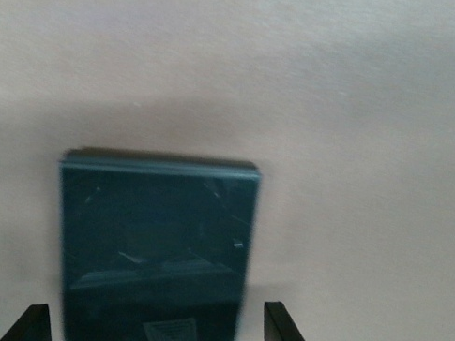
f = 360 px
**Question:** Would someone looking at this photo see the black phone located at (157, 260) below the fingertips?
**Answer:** No.

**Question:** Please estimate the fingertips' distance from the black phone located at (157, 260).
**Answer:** About 40 millimetres from the black phone located at (157, 260).

